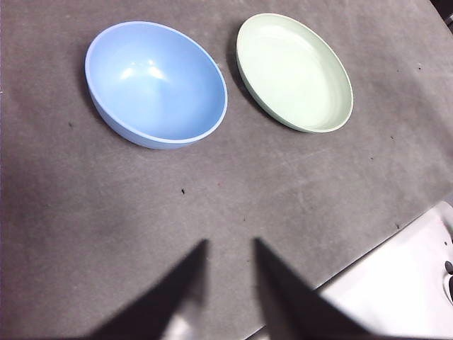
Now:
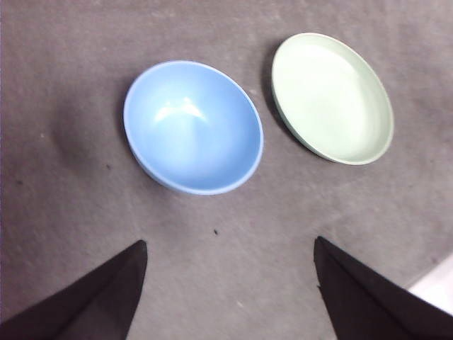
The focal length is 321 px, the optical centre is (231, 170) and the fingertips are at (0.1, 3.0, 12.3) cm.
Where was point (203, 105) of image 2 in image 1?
[168, 69]
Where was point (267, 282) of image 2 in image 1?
[235, 239]
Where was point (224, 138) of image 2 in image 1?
[189, 99]
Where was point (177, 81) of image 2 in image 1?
[140, 41]
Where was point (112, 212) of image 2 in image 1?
[74, 167]
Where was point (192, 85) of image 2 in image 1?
[156, 47]
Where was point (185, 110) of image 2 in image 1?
[150, 73]
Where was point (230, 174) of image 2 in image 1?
[197, 127]
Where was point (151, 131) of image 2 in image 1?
[117, 87]
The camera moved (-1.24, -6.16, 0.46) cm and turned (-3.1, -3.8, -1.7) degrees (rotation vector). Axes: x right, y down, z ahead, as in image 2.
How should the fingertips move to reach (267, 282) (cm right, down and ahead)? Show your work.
Same point in image 1: (235, 239)
Lens distortion: small
Without the rotation = (235, 239) rotated by (3.1, 3.8, 1.7) degrees = (254, 222)
Disparity in y = 222 - 282 = -60 px
Pixels from centre = 222 - 170 = 52 px
Depth = (focal length * move down - pixels from centre * move ahead) / disparity = (321 * (-6.16) - 52 * 0.46) / (-60) = (-1977.36 - 23.92) / (-60) = -2001.28 / (-60) = 33.4 cm
Right of the camera = (x - centre x) * depth / focal length = (267 - 231) * 33.4 / 321 = 3.7 cm
Down from the camera = (y - centre y) * depth / focal length = (282 - 170) * 33.4 / 321 = 11.7 cm
From the fingertips = (right, down, depth) - fingertips = (3.7, 11.7, 33.4) - (0.1, 3.0, 12.3) = (3.6, 8.7, 21.1) cm
Between the fingers? no
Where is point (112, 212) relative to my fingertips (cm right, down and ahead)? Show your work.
Same point in image 1: (74, 167)
Lens distortion: small
Without the rotation = (74, 167) rotated by (3.1, 3.8, 1.7) degrees = (100, 146)
Disparity in y = 146 - 212 = -66 px
Pixels from centre = 146 - 170 = -24 px
Depth = (focal length * move down - pixels from centre * move ahead) / disparity = (321 * (-6.16) - (-24) * 0.46) / (-66) = (-1977.36 - (-11.04)) / (-66) = -1966.32 / (-66) = 29.8 cm
Right of the camera = (x - centre x) * depth / focal length = (112 - 231) * 29.8 / 321 = -11.0 cm
Down from the camera = (y - centre y) * depth / focal length = (212 - 170) * 29.8 / 321 = 3.9 cm
From the fingertips = (right, down, depth) - fingertips = (-11.0, 3.9, 29.8) - (0.1, 3.0, 12.3) = (-11.1, 0.9, 17.5) cm
Between the fingers? no
